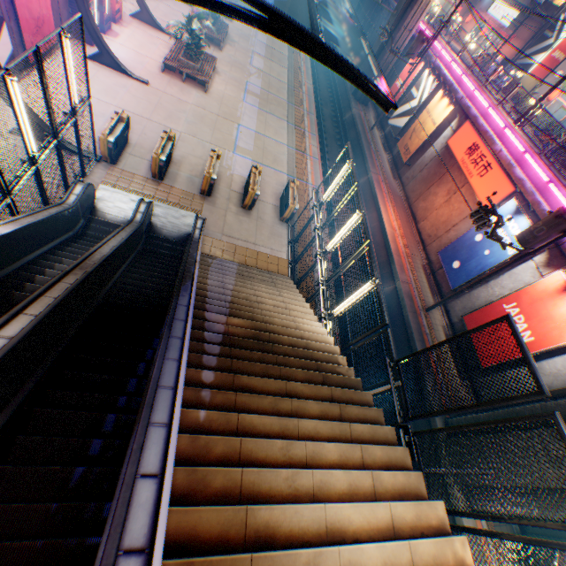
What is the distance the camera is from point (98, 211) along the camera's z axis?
10406 millimetres

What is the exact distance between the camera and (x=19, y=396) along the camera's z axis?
3.70 m

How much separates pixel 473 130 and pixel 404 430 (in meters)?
18.9

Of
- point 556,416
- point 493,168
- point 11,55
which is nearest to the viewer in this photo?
point 556,416

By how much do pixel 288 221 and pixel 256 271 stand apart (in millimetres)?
4231

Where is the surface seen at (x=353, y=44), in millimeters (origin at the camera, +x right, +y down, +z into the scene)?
(8851, -30003, 35625)

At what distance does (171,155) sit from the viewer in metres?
12.7

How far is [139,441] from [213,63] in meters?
23.1

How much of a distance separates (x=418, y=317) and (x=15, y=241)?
16003 millimetres

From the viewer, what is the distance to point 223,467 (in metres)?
3.54

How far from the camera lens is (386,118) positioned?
25500mm

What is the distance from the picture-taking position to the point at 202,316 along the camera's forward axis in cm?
676

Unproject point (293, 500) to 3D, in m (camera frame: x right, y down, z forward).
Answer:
(0.13, 2.82, 3.66)

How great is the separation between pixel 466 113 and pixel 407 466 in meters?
21.0

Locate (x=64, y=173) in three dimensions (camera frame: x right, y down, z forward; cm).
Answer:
(-709, -354, 917)

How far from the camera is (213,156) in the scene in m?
12.6

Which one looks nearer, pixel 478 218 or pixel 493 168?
pixel 478 218

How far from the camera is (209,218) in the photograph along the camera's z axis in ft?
40.8

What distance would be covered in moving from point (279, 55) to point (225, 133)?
16.0 meters

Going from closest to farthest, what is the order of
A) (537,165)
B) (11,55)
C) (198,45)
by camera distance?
(11,55), (537,165), (198,45)

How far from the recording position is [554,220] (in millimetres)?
9859

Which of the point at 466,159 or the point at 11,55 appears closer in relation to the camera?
the point at 11,55

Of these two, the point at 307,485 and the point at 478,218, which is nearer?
the point at 307,485
